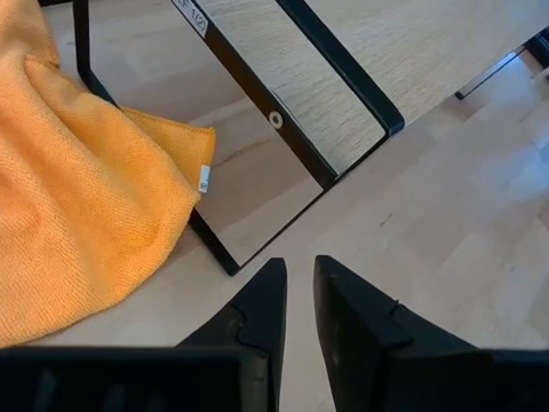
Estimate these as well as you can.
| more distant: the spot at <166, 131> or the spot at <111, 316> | the spot at <166, 131> |
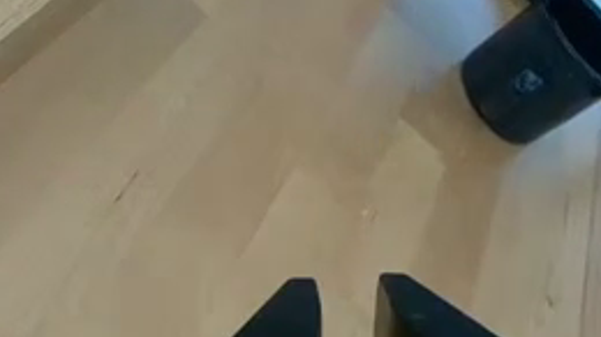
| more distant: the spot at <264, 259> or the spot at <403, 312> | the spot at <264, 259> |
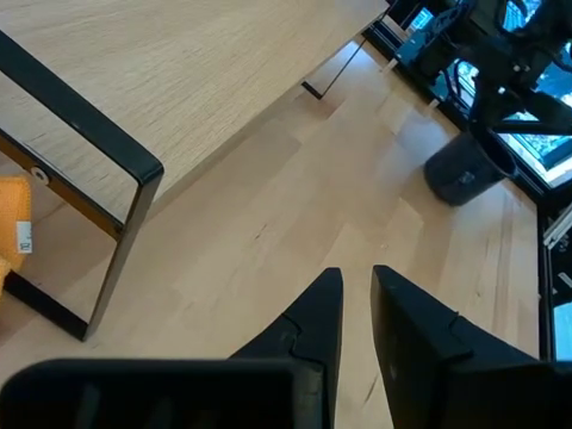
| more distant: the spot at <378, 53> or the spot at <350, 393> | the spot at <378, 53> |
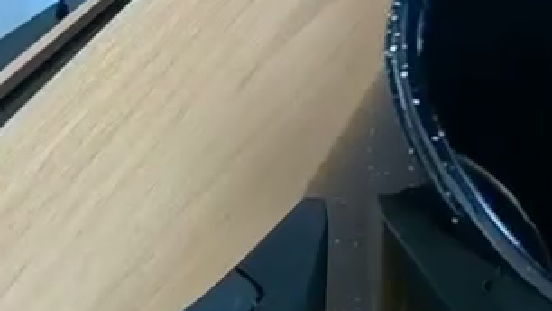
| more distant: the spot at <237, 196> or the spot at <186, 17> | the spot at <186, 17> |
